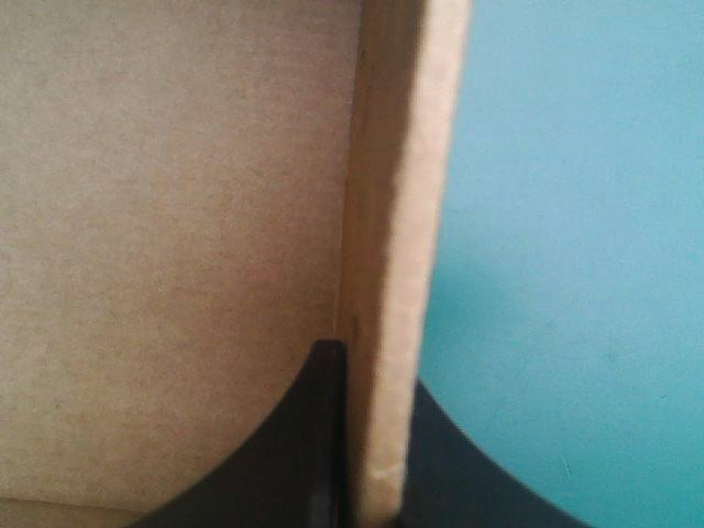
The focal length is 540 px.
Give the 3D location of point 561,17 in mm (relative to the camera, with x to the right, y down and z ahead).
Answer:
(55, -58, 144)

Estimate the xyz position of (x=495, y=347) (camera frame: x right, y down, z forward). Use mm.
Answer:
(42, 31, 158)

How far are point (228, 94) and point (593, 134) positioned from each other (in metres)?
0.10

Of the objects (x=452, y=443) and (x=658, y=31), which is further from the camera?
(x=658, y=31)

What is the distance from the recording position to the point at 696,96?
14.8 centimetres

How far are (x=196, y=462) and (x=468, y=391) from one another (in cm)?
8.2

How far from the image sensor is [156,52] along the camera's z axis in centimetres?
13.6

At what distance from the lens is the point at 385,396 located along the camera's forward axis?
6.1cm

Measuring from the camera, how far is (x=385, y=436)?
62 mm

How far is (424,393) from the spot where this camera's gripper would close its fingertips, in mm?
30

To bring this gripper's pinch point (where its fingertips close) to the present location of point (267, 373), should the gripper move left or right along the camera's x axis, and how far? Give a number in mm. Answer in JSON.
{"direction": "left", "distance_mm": 25}

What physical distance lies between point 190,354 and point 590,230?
11.7 centimetres

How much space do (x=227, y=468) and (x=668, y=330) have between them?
137 mm

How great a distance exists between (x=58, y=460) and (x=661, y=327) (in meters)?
0.18

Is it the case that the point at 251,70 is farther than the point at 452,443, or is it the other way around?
the point at 251,70

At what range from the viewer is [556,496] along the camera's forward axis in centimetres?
16.4

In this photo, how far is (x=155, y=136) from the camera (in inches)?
5.51

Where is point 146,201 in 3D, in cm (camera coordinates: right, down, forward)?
(-5.4, -1.0, 14.4)

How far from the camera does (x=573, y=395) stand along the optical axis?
16.0 centimetres

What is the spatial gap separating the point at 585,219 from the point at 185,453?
0.13 m

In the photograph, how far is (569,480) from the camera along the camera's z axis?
0.16 meters

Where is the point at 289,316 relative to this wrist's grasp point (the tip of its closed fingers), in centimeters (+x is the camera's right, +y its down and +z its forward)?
(-1.8, -1.0, 2.9)

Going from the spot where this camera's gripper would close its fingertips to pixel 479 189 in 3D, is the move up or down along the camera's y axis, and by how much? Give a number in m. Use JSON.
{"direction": "up", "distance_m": 0.046}

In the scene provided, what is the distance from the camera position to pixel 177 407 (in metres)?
0.16
